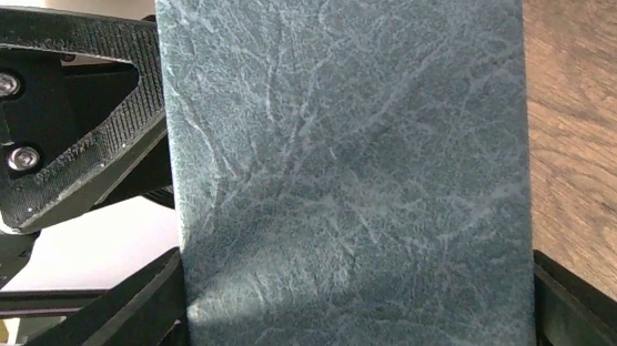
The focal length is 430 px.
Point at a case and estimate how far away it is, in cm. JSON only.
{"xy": [342, 105], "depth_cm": 7.6}
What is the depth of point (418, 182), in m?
0.076
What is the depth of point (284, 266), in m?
0.077
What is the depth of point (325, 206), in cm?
7.7
